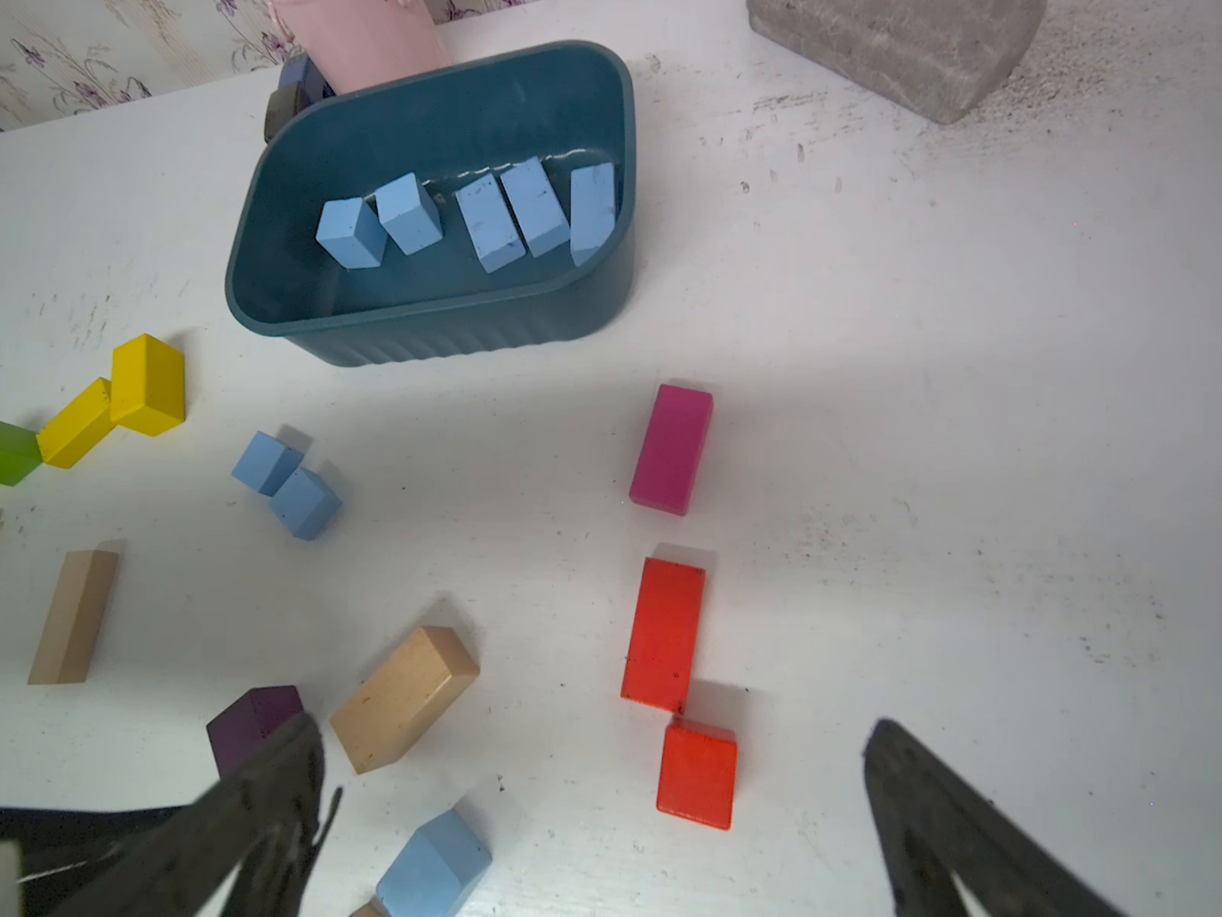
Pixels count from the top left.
Which of the magenta block @ column 666, row 469 or the blue cube @ column 406, row 208 would come nearer the other if slid leftward in the camera's view? -> the magenta block
To slide the blue cube @ column 406, row 208 toward the magenta block @ column 666, row 469, which way should I push it, right or left, from the camera's view? -> right
